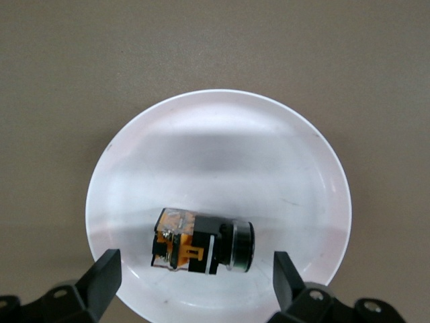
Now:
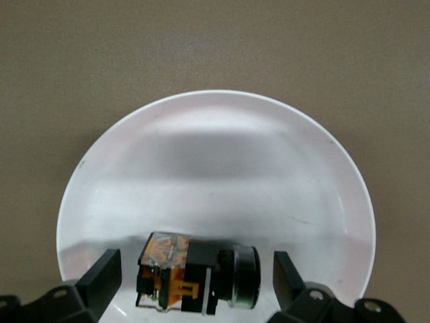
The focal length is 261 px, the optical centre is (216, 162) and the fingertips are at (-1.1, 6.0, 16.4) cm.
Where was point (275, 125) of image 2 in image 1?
[272, 121]
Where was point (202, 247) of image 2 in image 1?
[206, 220]
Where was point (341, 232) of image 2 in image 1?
[324, 213]
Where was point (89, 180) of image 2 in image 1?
[113, 162]
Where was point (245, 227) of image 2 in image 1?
[243, 206]
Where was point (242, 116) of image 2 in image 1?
[244, 112]
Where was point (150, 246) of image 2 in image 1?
[163, 218]
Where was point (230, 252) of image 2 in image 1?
[229, 225]
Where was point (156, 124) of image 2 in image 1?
[171, 116]
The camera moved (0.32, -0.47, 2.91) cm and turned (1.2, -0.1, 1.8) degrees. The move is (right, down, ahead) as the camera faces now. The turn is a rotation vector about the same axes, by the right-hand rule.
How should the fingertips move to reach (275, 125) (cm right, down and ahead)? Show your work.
Same point in image 1: (272, 121)
Lens distortion: small
Without the rotation = (272, 121) rotated by (-1.2, 0.1, -1.8) degrees = (271, 125)
Disparity in x = 271 − 275 = -4 px, too small to triangulate
Depth ≈ 15.0 cm
Right of the camera = (x − centre x) × depth ÷ focal length = (275 − 216) × 15.0 ÷ 261 = 3.4 cm
Down from the camera = (y − centre y) × depth ÷ focal length = (125 − 162) × 15.0 ÷ 261 = -2.1 cm
Offset = (right, down, depth) − fingertips = (3.4, -2.1, 15.0) − (-1.1, 6.0, 16.4) = (4.5, -8.1, -1.4) cm
Would closing now pinch that exact spot? no
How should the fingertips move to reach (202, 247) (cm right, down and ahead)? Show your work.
Same point in image 1: (206, 220)
Lens distortion: small
Without the rotation = (206, 220) rotated by (-1.2, 0.1, -1.8) degrees = (208, 226)
Disparity in y = 226 − 247 = -21 px
Pixels from centre = 226 − 162 = 64 px
Depth = (focal length × move down − pixels from centre × move ahead) ÷ disparity = (261 × (-0.47) − 64 × 2.91) ÷ (-21) = (-122.67 − 186.24) ÷ (-21) = -308.91 ÷ (-21) = 14.7 cm
Right of the camera = (x − centre x) × depth ÷ focal length = (202 − 216) × 14.7 ÷ 261 = -0.8 cm
Down from the camera = (y − centre y) × depth ÷ focal length = (247 − 162) × 14.7 ÷ 261 = 4.8 cm
Offset = (right, down, depth) − fingertips = (-0.8, 4.8, 14.7) − (-1.1, 6.0, 16.4) = (0.3, -1.2, -1.7) cm
Would closing now pinch that exact spot? maybe
